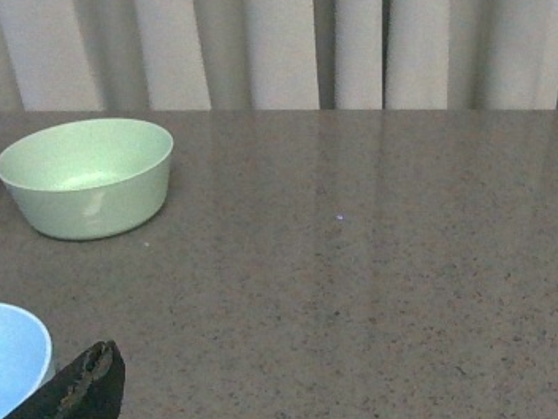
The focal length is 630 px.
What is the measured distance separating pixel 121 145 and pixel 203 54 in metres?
0.174

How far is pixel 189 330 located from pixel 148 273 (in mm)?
64

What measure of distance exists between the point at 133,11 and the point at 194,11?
0.201ft

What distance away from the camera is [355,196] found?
0.472 m

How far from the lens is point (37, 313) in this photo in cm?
36.6

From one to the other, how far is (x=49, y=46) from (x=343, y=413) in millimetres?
492

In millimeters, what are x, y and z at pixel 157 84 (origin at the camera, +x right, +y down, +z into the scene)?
(-121, -125, 640)

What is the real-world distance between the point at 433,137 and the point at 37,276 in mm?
347

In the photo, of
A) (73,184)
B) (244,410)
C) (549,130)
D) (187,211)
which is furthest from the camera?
(549,130)

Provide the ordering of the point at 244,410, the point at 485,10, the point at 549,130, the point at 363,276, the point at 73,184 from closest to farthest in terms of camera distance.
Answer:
the point at 244,410, the point at 363,276, the point at 73,184, the point at 549,130, the point at 485,10

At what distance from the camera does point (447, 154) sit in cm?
52.9

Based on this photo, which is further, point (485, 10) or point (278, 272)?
point (485, 10)

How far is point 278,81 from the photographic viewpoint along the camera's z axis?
62.8cm

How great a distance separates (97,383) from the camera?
3.56 inches

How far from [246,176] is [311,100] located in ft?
0.548

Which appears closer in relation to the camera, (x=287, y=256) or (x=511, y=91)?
(x=287, y=256)

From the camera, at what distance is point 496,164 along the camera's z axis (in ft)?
1.678

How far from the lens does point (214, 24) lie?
24.61 inches

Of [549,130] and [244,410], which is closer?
[244,410]

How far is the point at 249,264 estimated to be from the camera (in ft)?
1.311

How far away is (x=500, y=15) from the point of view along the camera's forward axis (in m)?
0.596

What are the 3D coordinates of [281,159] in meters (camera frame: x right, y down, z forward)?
(0.002, -0.042, 0.532)

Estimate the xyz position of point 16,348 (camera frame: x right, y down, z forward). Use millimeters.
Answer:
(-98, 52, 240)
